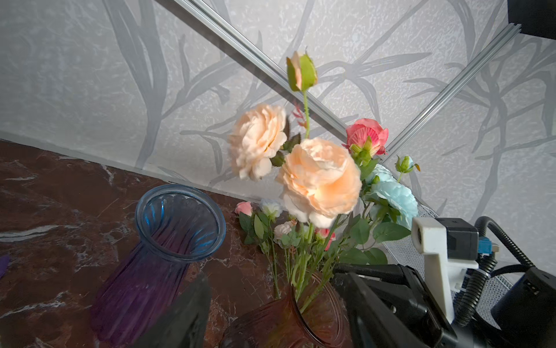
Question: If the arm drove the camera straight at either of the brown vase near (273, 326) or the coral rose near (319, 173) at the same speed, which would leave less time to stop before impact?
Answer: The coral rose

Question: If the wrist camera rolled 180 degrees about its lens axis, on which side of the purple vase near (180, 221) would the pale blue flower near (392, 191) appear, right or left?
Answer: Left

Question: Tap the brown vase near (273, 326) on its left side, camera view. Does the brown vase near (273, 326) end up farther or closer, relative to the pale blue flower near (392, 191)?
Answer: Closer

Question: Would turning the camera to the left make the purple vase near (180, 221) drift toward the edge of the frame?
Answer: No

